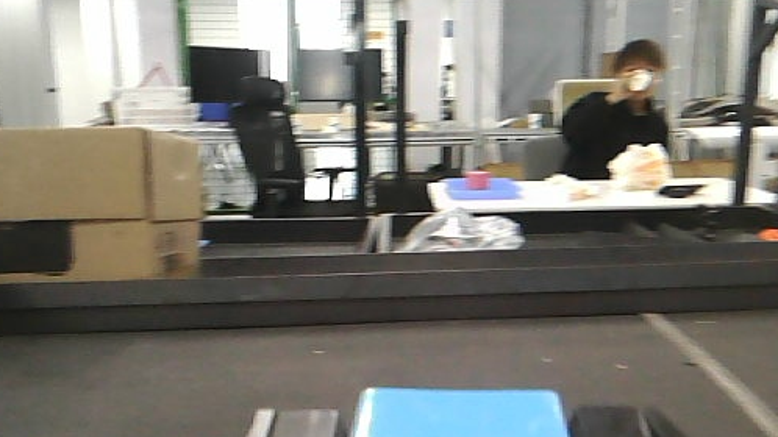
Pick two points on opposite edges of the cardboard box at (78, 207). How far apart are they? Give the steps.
True size ≈ 21.1 cm
Endpoints: (78, 128), (78, 280)
Apparent size = 280 - 128 = 152 px
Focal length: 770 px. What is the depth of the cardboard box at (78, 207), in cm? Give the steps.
Distance from the camera = focal length · true size / apparent size = 770 · 21.1 / 152 = 106.9 cm
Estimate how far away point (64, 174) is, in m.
1.065
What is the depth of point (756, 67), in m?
1.966
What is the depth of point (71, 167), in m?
1.064
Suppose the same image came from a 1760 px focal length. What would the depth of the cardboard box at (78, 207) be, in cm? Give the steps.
Distance from the camera = focal length · true size / apparent size = 1760 · 21.1 / 152 = 244.3 cm
